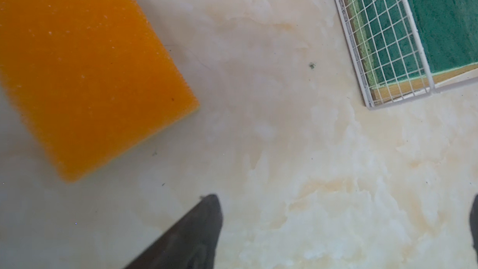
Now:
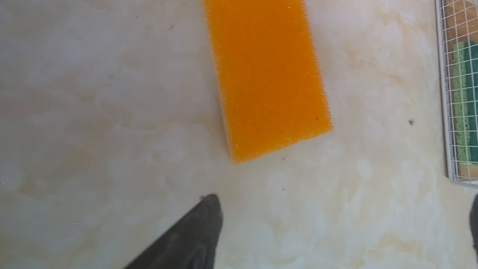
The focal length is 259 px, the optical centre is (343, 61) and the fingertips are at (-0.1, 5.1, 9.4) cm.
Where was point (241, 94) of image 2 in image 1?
[50, 104]
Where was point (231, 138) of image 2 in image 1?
[53, 157]
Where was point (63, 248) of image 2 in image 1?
out of view
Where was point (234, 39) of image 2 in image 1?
[15, 42]
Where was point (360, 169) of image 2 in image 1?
[259, 132]
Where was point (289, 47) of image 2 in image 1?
[109, 31]
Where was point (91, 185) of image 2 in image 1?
out of view
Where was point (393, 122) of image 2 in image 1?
[290, 72]
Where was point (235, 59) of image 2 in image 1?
[25, 66]
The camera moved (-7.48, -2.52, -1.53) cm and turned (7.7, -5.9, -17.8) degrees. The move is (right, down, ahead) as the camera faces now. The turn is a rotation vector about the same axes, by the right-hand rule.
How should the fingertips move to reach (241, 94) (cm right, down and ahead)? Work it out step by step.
In image 1: (50, 104)
Lens distortion: small
Without the rotation = (50, 104) rotated by (-7.7, 5.9, 17.8) degrees = (98, 53)
Disparity in x = 98 - 241 = -143 px
Pixels from centre = 98 - 343 = -245 px
Depth = (focal length × move right - pixels from centre × move ahead) / disparity = (259 × (-7.48) - (-245) × (-1.53)) / (-143) = (-1937.32 - 374.85) / (-143) = -2312.17 / (-143) = 16.2 cm
Right of the camera = (x - centre x) × depth / focal length = (241 - 343) × 16.2 / 259 = -6.4 cm
Down from the camera = (y - centre y) × depth / focal length = (94 - 61) × 16.2 / 259 = 2.1 cm
Offset = (right, down, depth) - fingertips = (-6.4, 2.1, 16.2) - (-0.1, 5.1, 9.4) = (-6.3, -3.0, 6.8) cm
Between the fingers? no
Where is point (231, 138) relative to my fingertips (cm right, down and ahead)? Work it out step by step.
In image 1: (53, 157)
Lens distortion: small
Without the rotation = (53, 157) rotated by (-7.7, 5.9, 17.8) degrees = (80, 100)
Disparity in x = 80 - 231 = -151 px
Pixels from centre = 80 - 343 = -263 px
Depth = (focal length × move right - pixels from centre × move ahead) / disparity = (259 × (-7.48) - (-263) × (-1.53)) / (-151) = (-1937.32 - 402.39) / (-151) = -2339.71 / (-151) = 15.5 cm
Right of the camera ≈ -6.7 cm
Down from the camera ≈ 4.3 cm
Offset = (right, down, depth) - fingertips = (-6.7, 4.3, 15.5) - (-0.1, 5.1, 9.4) = (-6.6, -0.8, 6.1) cm
Between the fingers? no
